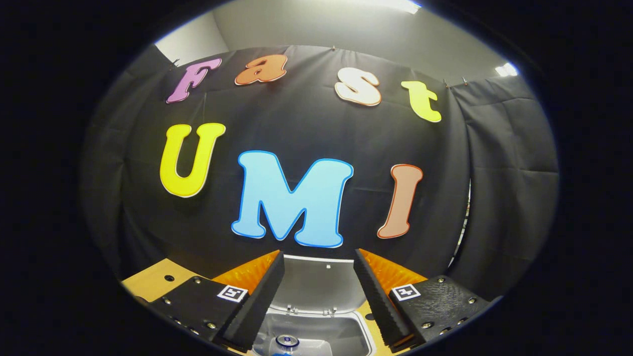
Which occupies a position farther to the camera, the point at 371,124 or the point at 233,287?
the point at 371,124

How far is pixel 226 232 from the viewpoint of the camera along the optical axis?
16.74 inches

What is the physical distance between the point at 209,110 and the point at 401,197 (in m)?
0.762

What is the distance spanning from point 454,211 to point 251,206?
775 mm

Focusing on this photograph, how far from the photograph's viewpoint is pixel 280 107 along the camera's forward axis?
0.458 meters

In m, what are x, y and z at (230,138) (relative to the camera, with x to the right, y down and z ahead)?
(-0.269, -0.142, 0.437)

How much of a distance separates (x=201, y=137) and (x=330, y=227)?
20.87 inches

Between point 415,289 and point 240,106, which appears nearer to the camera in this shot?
point 415,289

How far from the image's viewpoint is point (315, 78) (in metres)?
0.478

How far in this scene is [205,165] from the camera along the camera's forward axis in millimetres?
417

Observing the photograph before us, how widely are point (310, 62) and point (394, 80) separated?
36.1cm

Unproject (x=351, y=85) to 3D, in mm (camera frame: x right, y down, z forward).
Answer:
(126, -383, 485)

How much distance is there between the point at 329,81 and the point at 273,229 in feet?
1.947

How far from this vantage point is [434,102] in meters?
0.499

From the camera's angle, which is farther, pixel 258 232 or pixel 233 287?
pixel 258 232

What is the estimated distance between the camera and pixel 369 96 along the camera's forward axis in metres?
0.486

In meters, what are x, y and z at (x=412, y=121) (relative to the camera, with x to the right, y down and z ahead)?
(0.358, -0.244, 0.487)

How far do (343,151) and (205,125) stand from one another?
0.478 meters

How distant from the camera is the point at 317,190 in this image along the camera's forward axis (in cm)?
43.2

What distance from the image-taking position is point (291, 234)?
0.429m

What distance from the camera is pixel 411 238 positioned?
48.9cm
